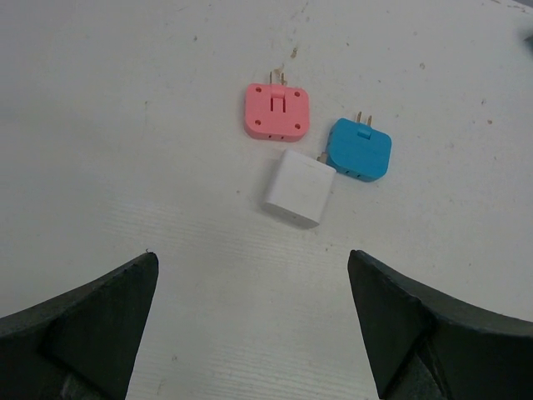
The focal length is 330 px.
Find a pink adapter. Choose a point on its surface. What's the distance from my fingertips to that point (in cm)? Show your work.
Where the fingertips would meet: pixel (253, 256), depth ≈ 14.8 cm
Pink adapter: pixel (276, 108), depth ≈ 32.1 cm
Ahead = object depth - fingertip depth = 32.1 - 14.8 = 17.3 cm
Right of the fingertips ≈ 1.3 cm
Down from the fingertips ≈ -11.7 cm
Distance = sqrt(ahead^2 + right^2 + down^2) = sqrt(17.3^2 + 1.3^2 + (-11.7)^2) = 20.9 cm
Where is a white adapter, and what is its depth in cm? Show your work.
Position in the image: (296, 195)
Opposite edges: (287, 220), (311, 158)
Apparent span = sqrt((311 - 287)^2 + (220 - 158)^2) = 66 px
Real span ≈ 6.0 cm
Depth = focal length * real span / apparent span = 330 * 6.0 / 66 = 30.0 cm
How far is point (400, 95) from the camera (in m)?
0.38
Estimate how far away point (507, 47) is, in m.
0.43
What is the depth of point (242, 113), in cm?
32.8
